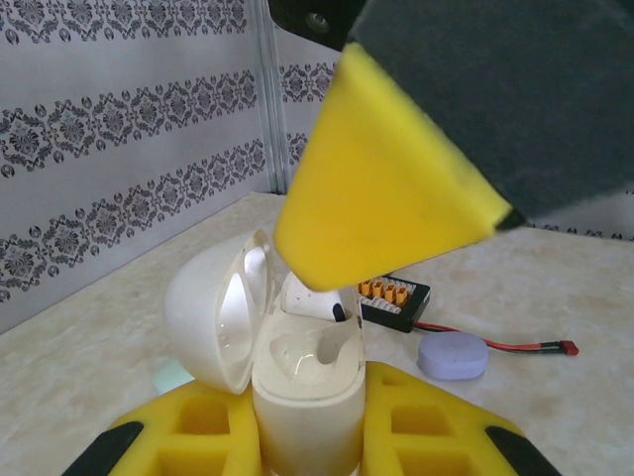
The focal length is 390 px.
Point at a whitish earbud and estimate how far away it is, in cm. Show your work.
Position in the image: (309, 300)
Opposite edges: (281, 289), (344, 314)
Apparent span = √((344 − 281)² + (314 − 289)²) = 68 px
True span ≈ 1.5 cm
Depth = focal length × true span / apparent span = 390 × 1.5 / 68 = 8.6 cm
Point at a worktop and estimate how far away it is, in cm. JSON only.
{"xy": [555, 288], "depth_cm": 44.6}
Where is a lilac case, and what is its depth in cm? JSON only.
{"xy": [453, 354], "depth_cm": 33.8}
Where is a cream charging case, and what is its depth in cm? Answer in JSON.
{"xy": [307, 397], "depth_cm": 6.1}
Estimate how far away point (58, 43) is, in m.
0.465
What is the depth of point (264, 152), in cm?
84.3
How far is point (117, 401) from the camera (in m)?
0.352
